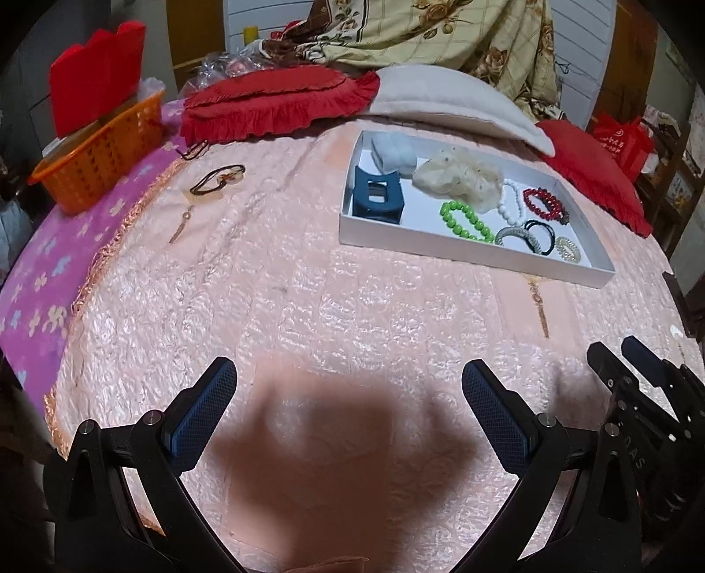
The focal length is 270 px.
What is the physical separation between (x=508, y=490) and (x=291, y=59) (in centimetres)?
107.9

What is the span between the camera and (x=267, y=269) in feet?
0.736

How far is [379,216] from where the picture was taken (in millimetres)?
250

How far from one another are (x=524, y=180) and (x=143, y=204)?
0.577 meters

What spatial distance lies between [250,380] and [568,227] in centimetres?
44.1

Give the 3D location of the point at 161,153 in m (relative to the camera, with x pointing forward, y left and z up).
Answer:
(0.381, 0.358, 0.258)

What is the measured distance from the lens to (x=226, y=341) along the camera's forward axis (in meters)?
0.183

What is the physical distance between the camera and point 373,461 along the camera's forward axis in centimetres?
14.1

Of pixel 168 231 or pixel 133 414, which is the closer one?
pixel 133 414

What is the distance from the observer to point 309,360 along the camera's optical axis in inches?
7.08

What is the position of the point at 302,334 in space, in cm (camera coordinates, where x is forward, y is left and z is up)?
(19.1, 3.3, -3.3)

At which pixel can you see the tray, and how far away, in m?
(467, 256), 0.234 m

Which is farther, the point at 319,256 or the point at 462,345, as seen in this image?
the point at 319,256

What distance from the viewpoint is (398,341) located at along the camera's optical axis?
0.627 ft

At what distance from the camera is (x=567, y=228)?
296 millimetres

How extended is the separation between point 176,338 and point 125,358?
57 millimetres

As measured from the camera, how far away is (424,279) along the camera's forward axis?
22.5 centimetres

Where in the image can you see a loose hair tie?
[218, 180]

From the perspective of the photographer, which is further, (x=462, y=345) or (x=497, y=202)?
(x=497, y=202)
